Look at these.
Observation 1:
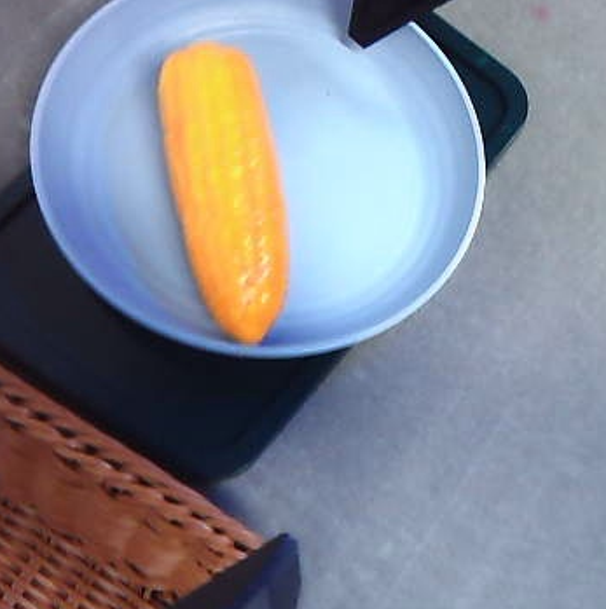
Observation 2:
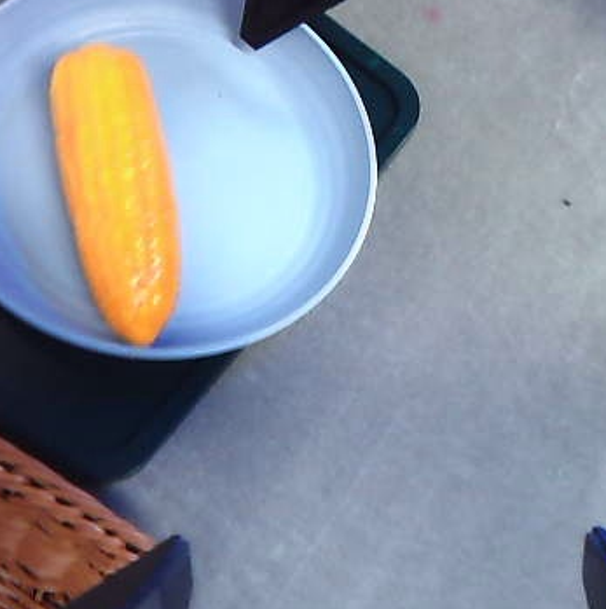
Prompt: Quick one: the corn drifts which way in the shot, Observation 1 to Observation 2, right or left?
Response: Left

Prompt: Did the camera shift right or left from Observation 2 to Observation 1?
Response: Left

